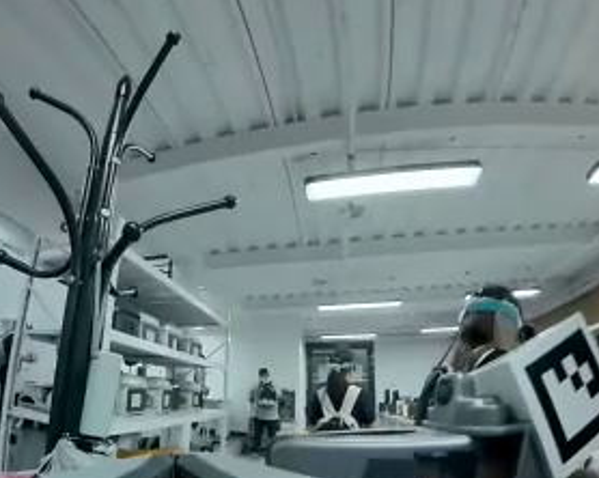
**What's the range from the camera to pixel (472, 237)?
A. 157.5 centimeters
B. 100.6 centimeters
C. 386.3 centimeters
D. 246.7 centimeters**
C. 386.3 centimeters

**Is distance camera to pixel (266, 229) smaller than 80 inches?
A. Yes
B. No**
B. No

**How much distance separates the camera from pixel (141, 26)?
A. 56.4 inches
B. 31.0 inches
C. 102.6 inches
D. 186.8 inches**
A. 56.4 inches

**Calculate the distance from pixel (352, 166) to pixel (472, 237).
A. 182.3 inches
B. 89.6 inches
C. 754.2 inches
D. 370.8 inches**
B. 89.6 inches

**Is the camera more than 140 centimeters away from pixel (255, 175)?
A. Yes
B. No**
A. Yes

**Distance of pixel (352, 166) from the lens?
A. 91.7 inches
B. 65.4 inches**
A. 91.7 inches

